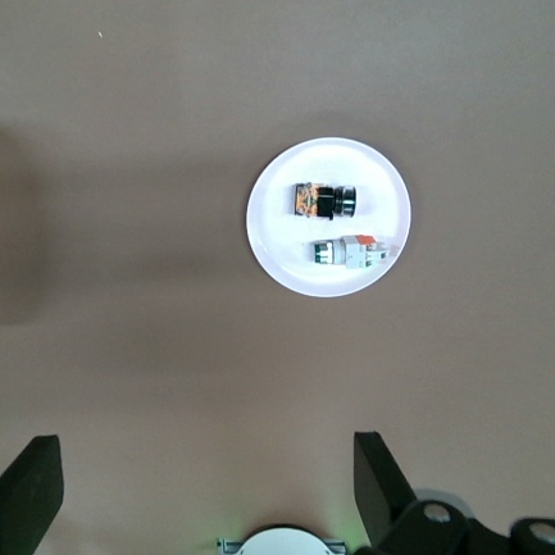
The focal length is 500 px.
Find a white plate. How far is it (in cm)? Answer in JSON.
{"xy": [281, 235], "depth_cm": 58.4}
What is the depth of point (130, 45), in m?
0.535
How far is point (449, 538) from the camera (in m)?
0.097
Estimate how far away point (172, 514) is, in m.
0.724
